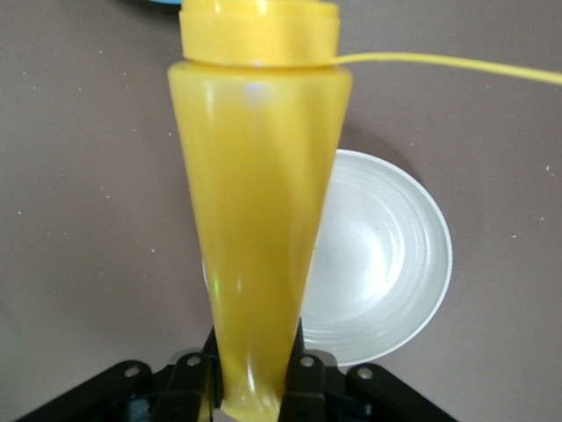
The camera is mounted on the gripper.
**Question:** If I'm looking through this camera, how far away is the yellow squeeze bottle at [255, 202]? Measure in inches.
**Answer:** 3.2 in.

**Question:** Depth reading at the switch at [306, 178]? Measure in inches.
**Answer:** I can't spot any switch.

